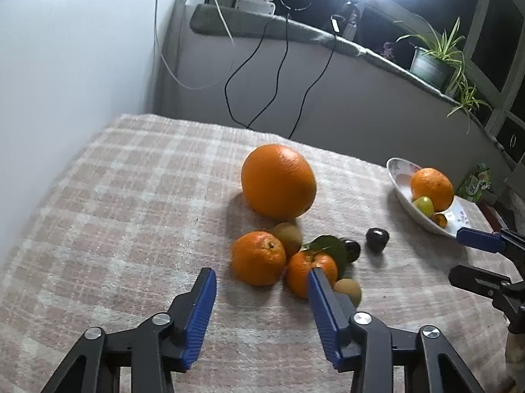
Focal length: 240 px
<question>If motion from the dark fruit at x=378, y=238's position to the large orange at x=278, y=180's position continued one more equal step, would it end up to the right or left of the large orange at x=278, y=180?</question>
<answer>left</answer>
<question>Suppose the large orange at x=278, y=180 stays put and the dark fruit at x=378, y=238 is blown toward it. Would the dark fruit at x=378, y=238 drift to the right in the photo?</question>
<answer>no</answer>
